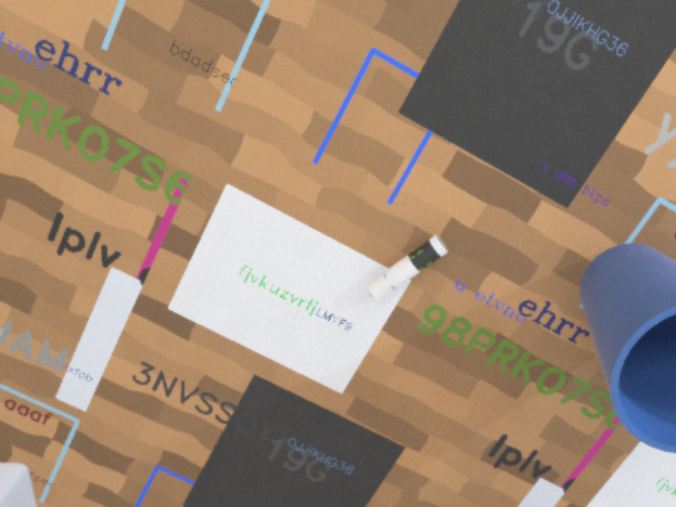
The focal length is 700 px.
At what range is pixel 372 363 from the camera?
1.230ft

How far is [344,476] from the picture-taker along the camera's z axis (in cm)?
40.1

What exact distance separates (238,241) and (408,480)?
0.170 metres

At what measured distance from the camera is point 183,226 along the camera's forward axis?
35.9cm

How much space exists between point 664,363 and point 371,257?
0.491 feet

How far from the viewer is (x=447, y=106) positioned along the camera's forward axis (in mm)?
327

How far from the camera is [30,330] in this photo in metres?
0.386

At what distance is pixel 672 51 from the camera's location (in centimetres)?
31.0

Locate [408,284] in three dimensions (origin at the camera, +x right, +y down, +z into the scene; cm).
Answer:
(3.6, 1.6, 35.8)

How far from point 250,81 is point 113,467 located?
23.8cm

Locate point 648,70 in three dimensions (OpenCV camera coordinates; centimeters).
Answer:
(14.1, -8.3, 31.4)

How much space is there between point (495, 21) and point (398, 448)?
0.231 meters

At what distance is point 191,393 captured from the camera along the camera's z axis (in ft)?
1.282

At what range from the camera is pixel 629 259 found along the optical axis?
316 mm
